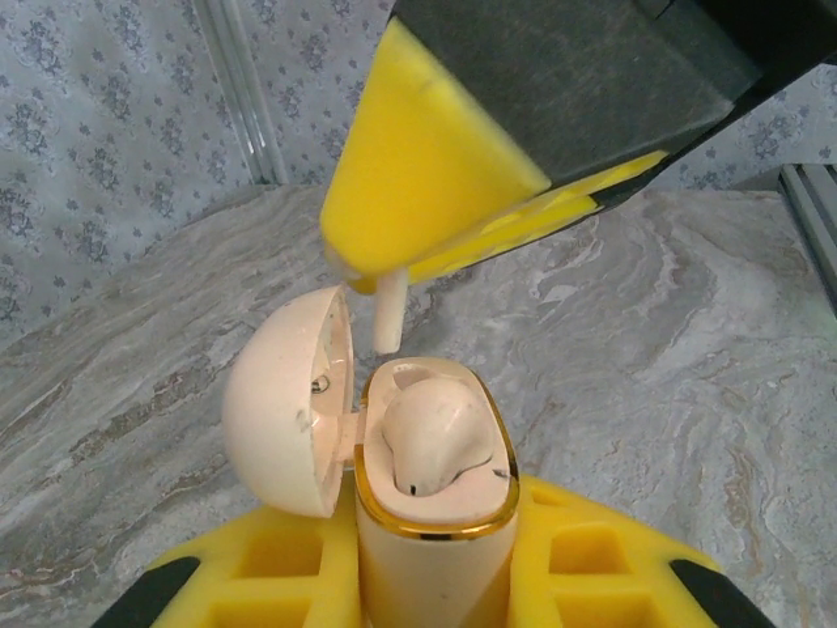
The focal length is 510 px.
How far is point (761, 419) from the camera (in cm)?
31.8
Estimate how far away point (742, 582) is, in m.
0.243
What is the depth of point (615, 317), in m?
0.416
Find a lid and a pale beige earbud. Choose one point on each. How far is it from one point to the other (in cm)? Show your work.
Lid: at (292, 378), depth ≈ 6.4 cm
Pale beige earbud: at (437, 424), depth ≈ 6.5 cm
Difference across the image ≈ 1.9 cm
Depth difference = 6.5 − 6.4 = 0.1 cm
Distance = √(difference across the image² + depth difference²) = √(1.9² + 0.1²) = 1.9 cm
